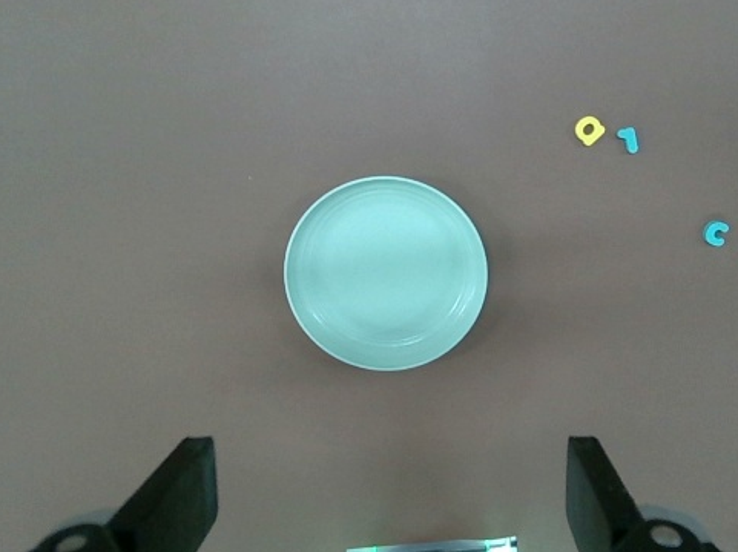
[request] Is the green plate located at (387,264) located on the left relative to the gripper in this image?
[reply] yes
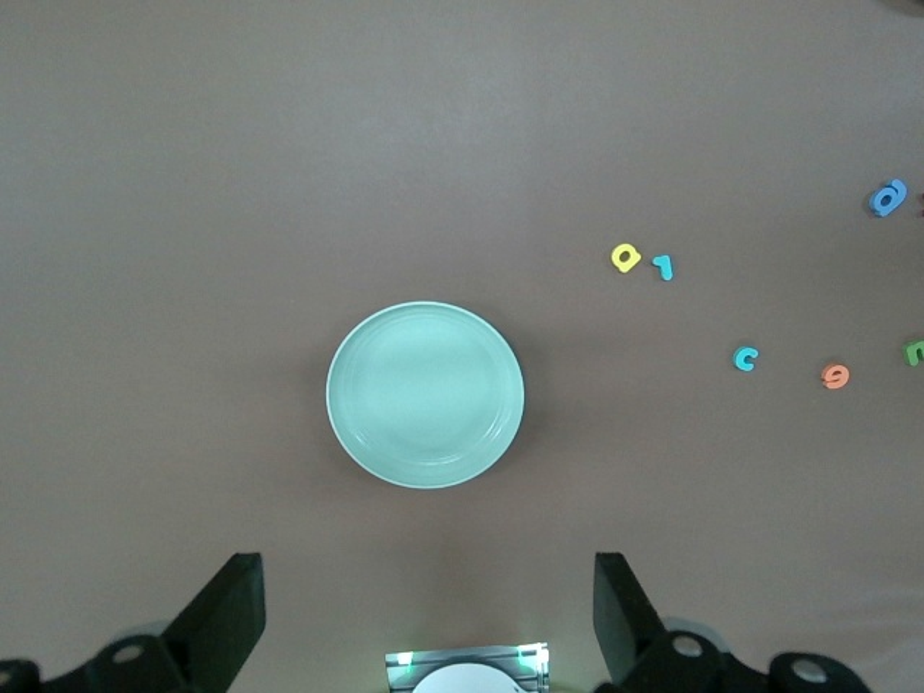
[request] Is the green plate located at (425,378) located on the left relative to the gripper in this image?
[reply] yes
